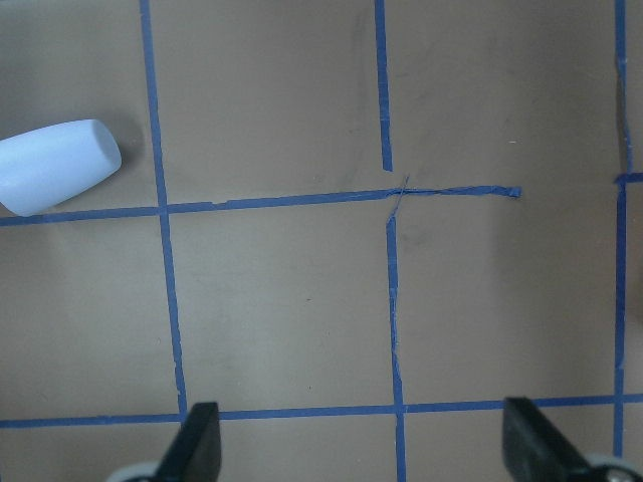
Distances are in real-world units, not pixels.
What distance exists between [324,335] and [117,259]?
0.792ft

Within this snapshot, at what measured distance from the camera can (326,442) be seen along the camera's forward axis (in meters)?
0.523

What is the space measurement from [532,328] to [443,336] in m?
0.094

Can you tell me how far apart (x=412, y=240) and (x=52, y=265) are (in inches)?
15.55

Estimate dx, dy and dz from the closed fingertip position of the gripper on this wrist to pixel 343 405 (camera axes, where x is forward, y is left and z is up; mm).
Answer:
(357, -10, -123)

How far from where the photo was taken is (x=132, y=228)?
19.92 inches

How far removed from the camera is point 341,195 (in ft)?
1.607

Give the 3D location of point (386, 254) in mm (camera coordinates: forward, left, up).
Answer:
(495, -67, -13)

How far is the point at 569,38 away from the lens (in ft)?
1.510

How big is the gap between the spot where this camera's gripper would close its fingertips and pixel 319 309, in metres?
0.346

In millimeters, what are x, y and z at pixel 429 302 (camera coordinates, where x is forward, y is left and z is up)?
(499, -114, -65)

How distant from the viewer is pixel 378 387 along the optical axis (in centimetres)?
51.3

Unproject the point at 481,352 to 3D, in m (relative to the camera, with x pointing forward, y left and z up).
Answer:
(0.502, -0.171, -0.119)

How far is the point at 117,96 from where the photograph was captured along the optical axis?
490 millimetres

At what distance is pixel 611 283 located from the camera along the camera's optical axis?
1.596 feet

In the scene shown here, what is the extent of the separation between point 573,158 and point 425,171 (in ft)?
0.489

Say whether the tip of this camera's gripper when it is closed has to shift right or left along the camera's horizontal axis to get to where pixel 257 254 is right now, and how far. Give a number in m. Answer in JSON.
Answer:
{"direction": "left", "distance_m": 0.082}

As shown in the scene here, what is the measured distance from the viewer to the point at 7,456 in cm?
54.5

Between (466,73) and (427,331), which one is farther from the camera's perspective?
(427,331)

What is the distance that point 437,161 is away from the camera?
48.1cm

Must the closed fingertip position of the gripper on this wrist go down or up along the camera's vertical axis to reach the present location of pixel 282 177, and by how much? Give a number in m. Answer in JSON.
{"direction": "up", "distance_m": 0.126}

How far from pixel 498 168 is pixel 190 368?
39.5cm

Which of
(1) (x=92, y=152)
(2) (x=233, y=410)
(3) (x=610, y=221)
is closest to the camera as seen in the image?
(1) (x=92, y=152)

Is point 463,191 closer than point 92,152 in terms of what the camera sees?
No

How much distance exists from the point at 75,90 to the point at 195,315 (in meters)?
0.271

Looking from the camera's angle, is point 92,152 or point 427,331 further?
point 427,331

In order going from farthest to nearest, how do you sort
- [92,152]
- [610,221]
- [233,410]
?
[233,410] > [610,221] > [92,152]
